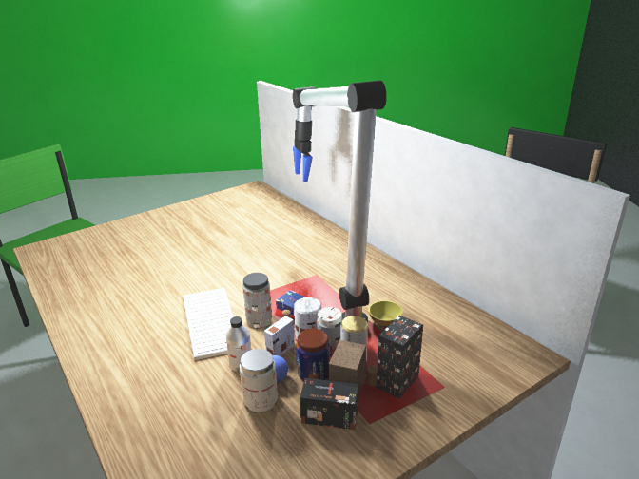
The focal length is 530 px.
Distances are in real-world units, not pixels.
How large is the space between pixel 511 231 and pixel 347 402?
650mm

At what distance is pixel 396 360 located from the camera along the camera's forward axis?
1215 millimetres

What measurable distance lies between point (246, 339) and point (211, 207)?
1.028m

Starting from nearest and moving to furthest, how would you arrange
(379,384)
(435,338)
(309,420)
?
(309,420)
(379,384)
(435,338)

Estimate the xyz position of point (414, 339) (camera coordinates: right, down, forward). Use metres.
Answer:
(0.216, 0.229, 1.229)

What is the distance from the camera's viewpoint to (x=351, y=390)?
1.181 m

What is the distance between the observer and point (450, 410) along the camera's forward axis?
1.231 m

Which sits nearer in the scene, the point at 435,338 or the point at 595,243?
the point at 595,243

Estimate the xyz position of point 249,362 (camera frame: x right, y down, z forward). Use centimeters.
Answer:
(-15.7, 27.6, 119.0)

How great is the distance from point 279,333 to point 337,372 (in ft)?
0.679

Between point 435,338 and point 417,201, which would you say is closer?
point 435,338

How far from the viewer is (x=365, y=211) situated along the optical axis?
1279 millimetres

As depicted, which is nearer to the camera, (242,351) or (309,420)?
(309,420)

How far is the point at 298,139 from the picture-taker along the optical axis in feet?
5.668

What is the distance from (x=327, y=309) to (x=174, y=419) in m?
0.460

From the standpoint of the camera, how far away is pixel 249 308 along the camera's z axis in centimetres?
147.1

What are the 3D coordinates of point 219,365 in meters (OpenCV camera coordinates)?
(-0.260, 0.326, 1.371)

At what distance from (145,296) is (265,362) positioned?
639 mm

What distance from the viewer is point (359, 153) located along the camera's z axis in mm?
1192

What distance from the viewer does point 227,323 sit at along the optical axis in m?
1.498

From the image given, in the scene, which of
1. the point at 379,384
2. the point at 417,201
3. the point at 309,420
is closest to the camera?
the point at 309,420

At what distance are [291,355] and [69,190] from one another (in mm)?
1775

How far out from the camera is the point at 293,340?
1.425 meters
